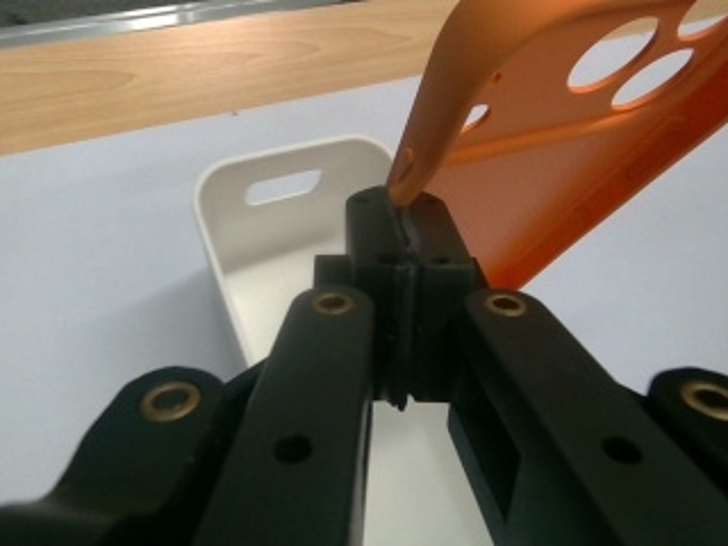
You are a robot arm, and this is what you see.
Seen from the camera, which is farther off, the spot at (64,337) or the spot at (383,58)?
The spot at (383,58)
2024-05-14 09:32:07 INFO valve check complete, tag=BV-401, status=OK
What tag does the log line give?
BV-401
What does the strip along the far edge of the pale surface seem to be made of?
Light wood or wood-look material
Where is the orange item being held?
Between the gripper's fingertips
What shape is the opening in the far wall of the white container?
It is a long slot with rounded ends.
Find the depth of the white tray located at (251,244). No need to be exact.
11 inches
The spot at (123,358) is how far from the camera? No need to be exact.
10 inches
